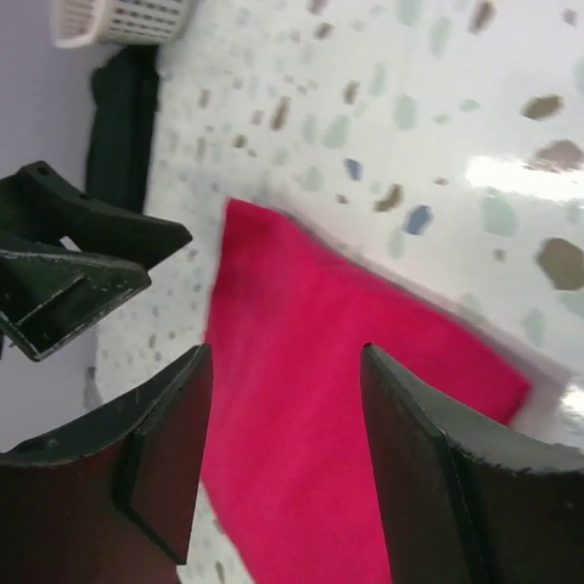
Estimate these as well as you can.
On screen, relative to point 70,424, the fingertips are higher.
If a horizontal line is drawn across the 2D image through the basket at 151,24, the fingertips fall below it.
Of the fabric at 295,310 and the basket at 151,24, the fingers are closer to the fabric.
